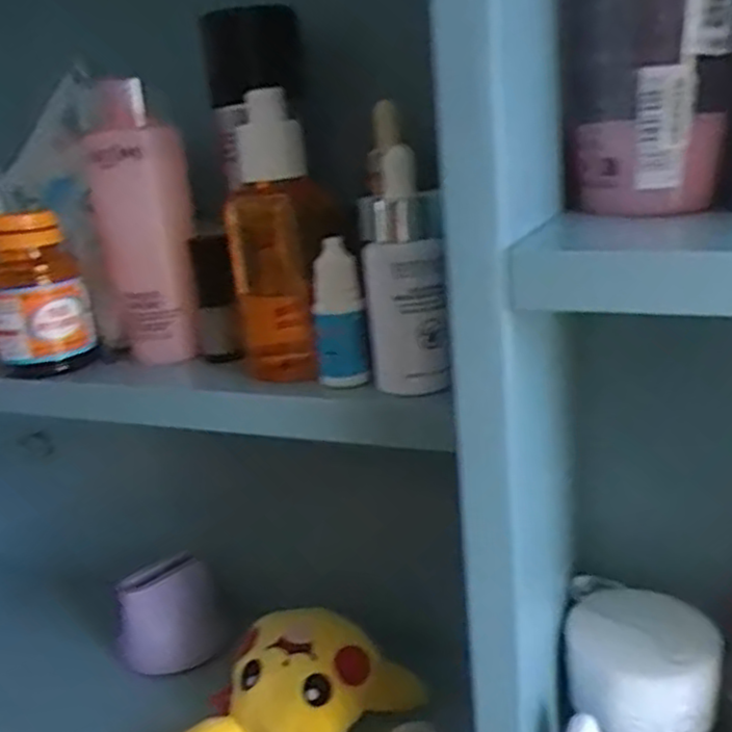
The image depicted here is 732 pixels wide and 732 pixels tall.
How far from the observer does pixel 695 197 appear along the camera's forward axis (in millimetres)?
292

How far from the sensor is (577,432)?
37.6 cm

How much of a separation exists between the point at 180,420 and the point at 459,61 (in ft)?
0.637

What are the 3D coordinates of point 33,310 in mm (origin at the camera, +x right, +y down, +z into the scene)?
(-152, -25, 353)

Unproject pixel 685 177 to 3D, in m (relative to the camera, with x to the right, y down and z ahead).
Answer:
(0.118, -0.070, 0.286)

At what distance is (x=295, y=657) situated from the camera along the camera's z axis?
38.9 cm

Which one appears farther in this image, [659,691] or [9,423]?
[9,423]

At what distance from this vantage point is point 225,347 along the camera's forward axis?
0.366 metres

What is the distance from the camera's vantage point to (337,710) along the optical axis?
37.7 centimetres

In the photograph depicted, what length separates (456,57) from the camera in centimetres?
21.6

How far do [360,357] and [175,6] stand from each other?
179mm

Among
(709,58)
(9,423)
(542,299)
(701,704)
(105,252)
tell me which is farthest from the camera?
(9,423)

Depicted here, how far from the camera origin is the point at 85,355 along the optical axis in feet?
1.226

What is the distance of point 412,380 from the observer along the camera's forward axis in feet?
0.970

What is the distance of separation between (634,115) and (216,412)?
0.656 feet

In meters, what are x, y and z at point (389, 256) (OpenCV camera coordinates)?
(0.009, -0.040, 0.285)

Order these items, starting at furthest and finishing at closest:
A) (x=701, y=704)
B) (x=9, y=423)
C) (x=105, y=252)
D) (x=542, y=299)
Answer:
(x=9, y=423) > (x=105, y=252) > (x=701, y=704) > (x=542, y=299)

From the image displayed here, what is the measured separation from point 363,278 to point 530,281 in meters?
0.087

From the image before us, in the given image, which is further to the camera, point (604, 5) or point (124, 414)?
point (124, 414)

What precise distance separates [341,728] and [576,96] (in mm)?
306

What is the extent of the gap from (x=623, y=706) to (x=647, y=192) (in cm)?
21.0

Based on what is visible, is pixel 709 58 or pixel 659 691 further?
pixel 659 691

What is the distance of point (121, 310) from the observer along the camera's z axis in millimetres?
369
